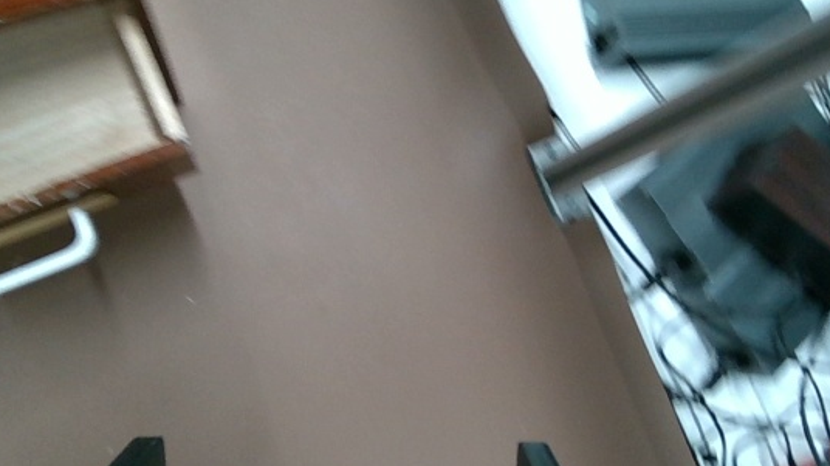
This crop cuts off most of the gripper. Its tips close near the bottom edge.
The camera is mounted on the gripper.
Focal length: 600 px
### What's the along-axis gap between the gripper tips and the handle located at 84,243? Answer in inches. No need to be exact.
10 inches

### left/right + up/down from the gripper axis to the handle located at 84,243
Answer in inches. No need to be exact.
7 inches left, 1 inch up

